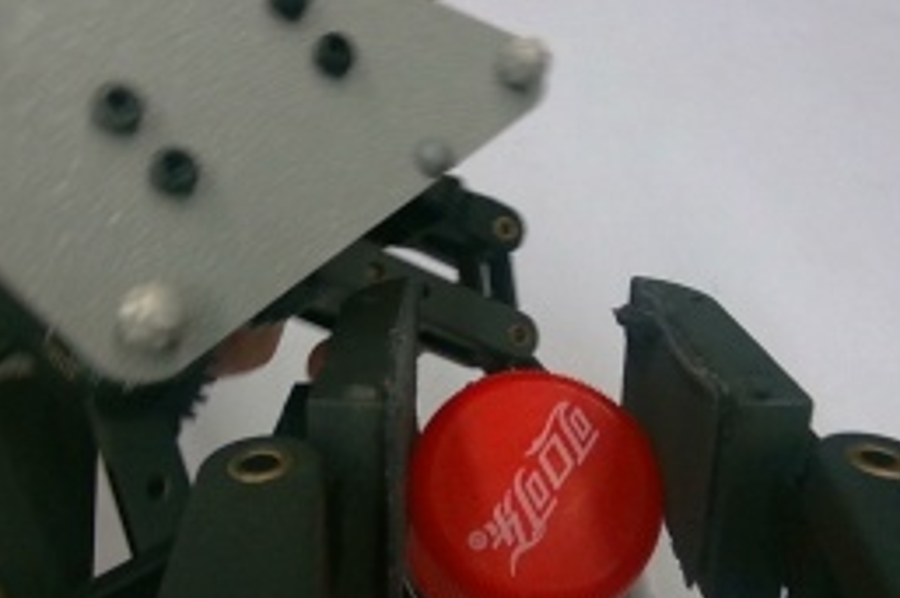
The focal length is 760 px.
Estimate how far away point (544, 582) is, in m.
0.078
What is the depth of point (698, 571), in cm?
9.5
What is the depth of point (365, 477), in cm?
8.8
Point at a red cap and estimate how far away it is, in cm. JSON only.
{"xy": [534, 480], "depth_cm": 7.7}
